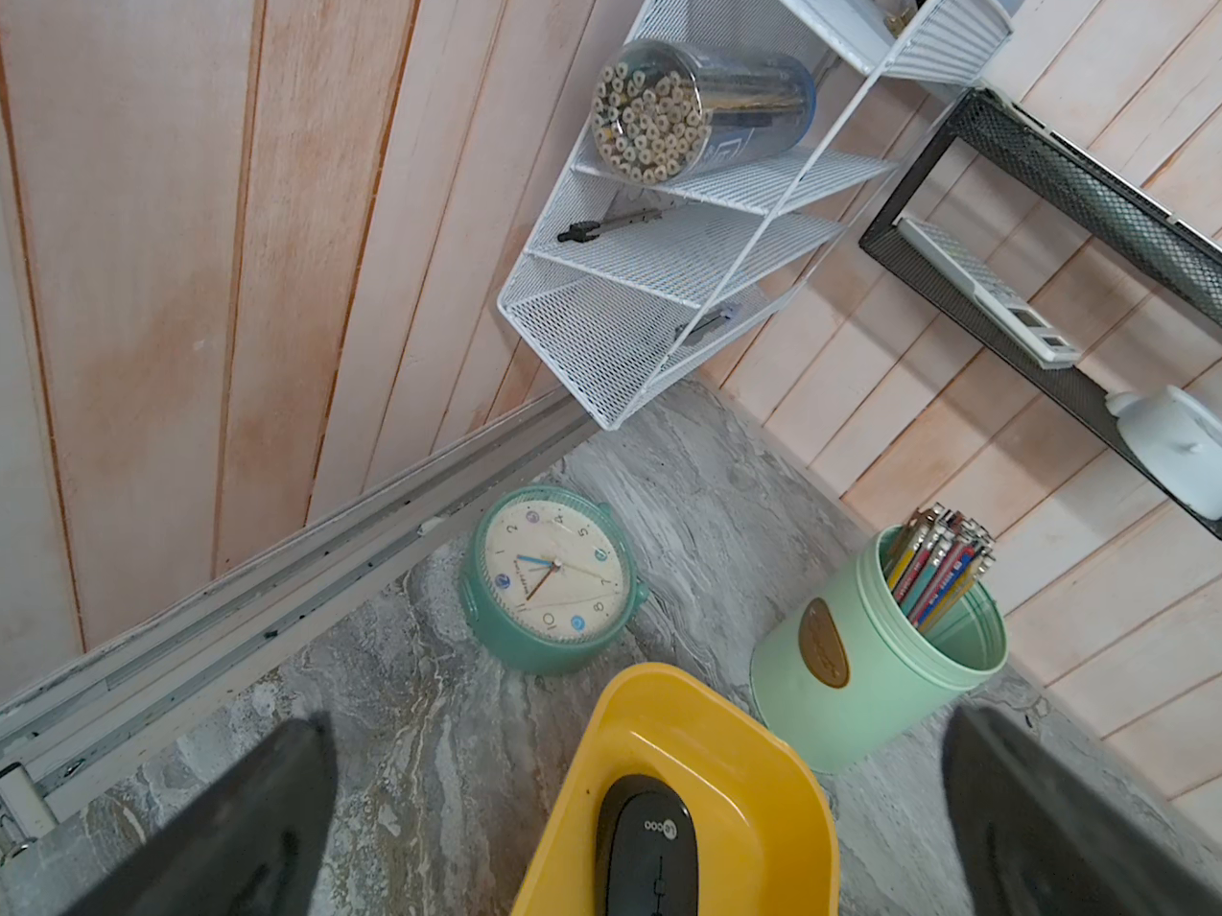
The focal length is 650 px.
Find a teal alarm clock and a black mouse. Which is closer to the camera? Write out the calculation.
Teal alarm clock: pixel (550, 589), depth ≈ 44.2 cm
Black mouse: pixel (646, 889), depth ≈ 34.6 cm
Depths: 34.6 < 44.2
Answer: black mouse
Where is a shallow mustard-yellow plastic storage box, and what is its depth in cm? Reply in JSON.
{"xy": [665, 729], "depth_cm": 42.8}
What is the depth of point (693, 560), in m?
0.555
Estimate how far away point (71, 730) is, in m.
0.330
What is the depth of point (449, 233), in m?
0.392
